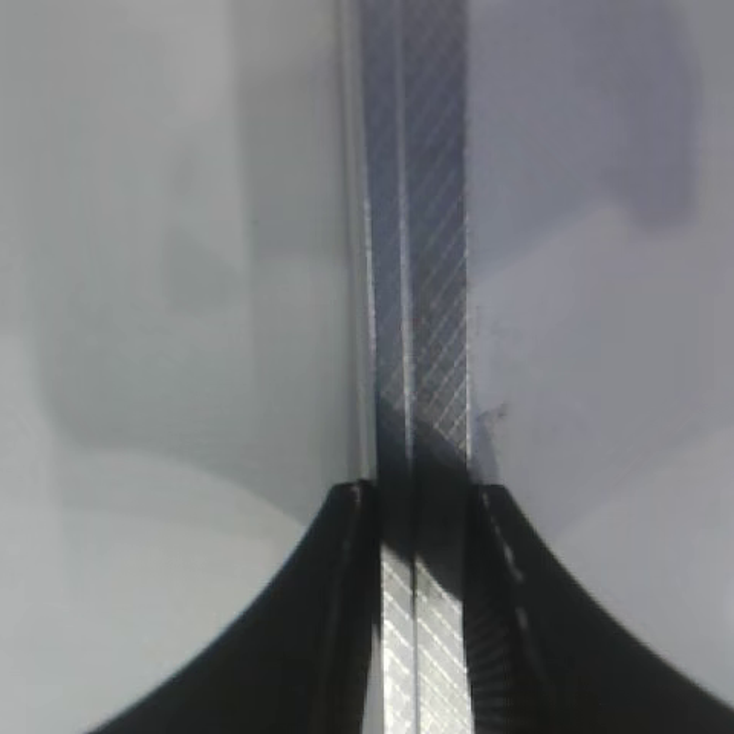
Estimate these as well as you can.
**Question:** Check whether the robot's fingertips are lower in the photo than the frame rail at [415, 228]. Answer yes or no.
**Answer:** Yes.

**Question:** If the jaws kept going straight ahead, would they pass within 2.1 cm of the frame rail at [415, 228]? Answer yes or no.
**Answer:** No.

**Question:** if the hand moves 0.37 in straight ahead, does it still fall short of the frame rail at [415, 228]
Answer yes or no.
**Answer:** Yes.

